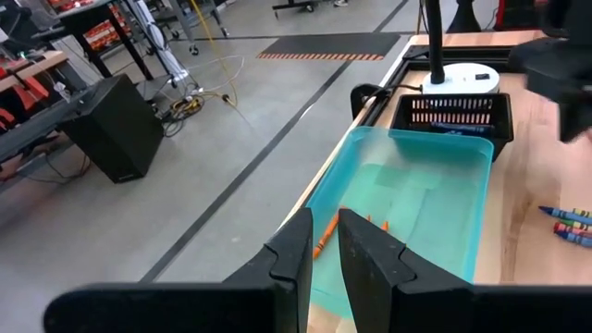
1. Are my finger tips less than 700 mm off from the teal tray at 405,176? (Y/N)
Y
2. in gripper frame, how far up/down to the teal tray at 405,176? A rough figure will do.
down: 4 in
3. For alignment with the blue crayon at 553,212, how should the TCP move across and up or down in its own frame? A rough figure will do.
right: 11 in and down: 4 in
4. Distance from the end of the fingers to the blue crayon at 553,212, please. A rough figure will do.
14 in
